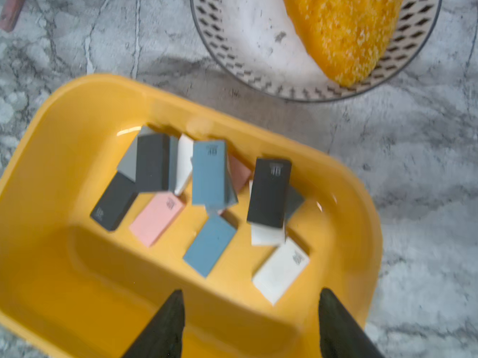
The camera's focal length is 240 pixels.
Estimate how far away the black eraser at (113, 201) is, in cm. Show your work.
Real size ≈ 2.7 cm
Opposite edges: (102, 194), (127, 210)
Apparent size = √((127 − 102)² + (210 − 194)²) = 30 px
Depth = focal length × real size / apparent size = 240 × 2.7 / 30 = 21.6 cm
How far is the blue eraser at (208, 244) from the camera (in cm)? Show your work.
Real size ≈ 2.5 cm
Opposite edges: (196, 236), (222, 253)
Apparent size = √((222 − 196)² + (253 − 236)²) = 31 px
Depth = focal length × real size / apparent size = 240 × 2.5 / 31 = 19.4 cm
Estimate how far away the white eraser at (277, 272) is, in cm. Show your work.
Real size ≈ 4.5 cm
Opposite edges: (261, 293), (299, 247)
Apparent size = √((299 − 261)² + (293 − 247)²) = 60 px
Depth = focal length × real size / apparent size = 240 × 4.5 / 60 = 18.0 cm
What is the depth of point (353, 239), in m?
0.165
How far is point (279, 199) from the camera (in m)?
0.167
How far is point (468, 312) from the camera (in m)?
0.185
